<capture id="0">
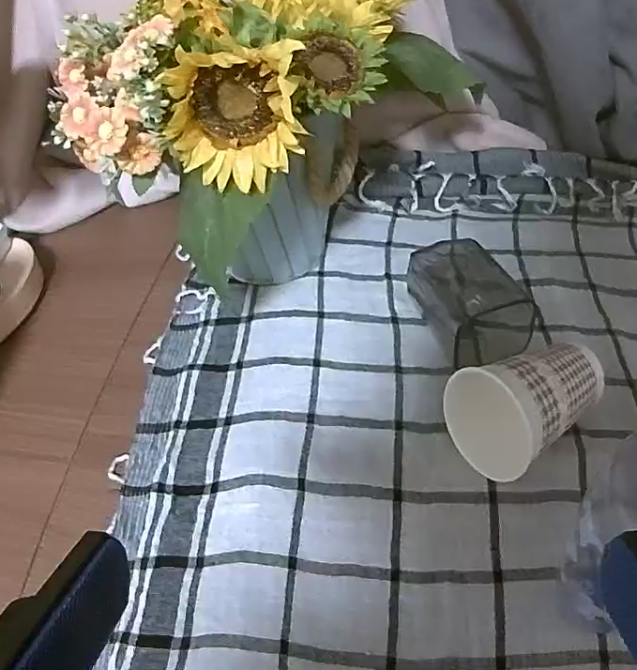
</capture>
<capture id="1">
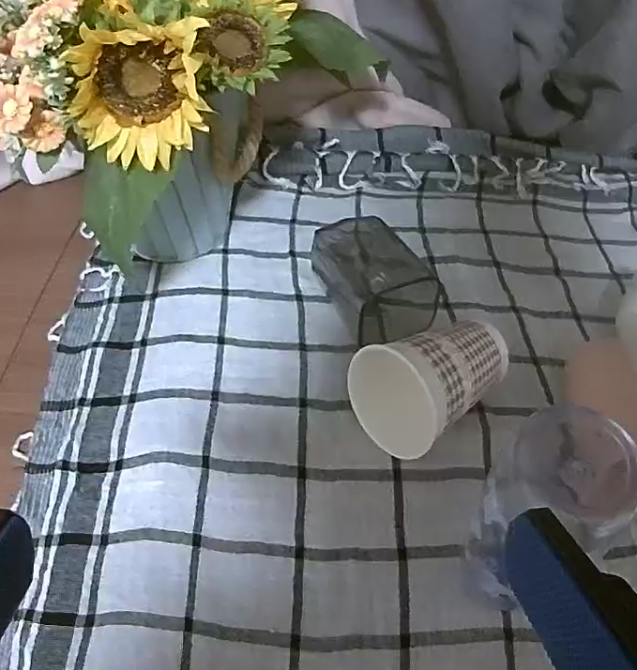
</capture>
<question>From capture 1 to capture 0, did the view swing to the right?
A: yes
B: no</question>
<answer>B</answer>
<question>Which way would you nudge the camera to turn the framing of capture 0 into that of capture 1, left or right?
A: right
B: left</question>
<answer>A</answer>
